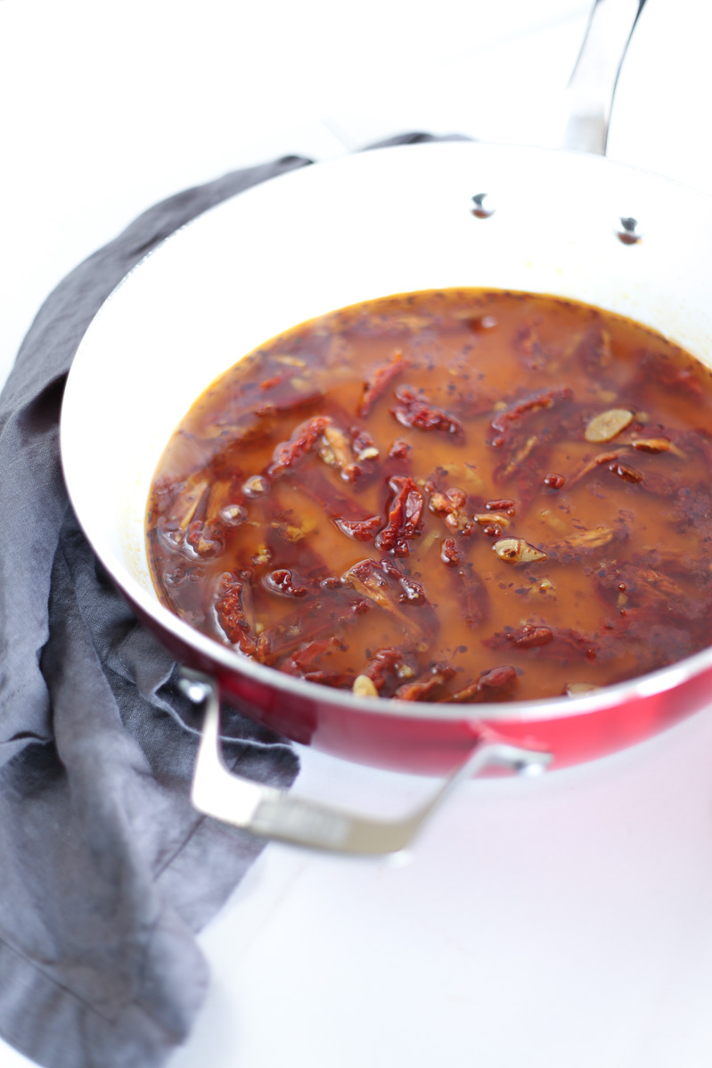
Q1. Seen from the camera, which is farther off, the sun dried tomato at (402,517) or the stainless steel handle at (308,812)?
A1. The sun dried tomato

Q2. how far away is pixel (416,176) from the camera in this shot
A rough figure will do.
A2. 70 cm

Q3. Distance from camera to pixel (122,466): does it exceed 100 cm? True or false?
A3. False

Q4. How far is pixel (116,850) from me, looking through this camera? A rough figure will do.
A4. 51 cm

